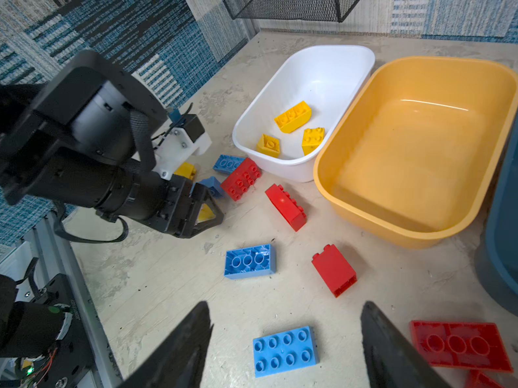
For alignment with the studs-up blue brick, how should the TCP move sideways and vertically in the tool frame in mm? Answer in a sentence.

2 mm left and 148 mm down should do it.

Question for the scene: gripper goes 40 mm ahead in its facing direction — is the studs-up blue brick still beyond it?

Yes.

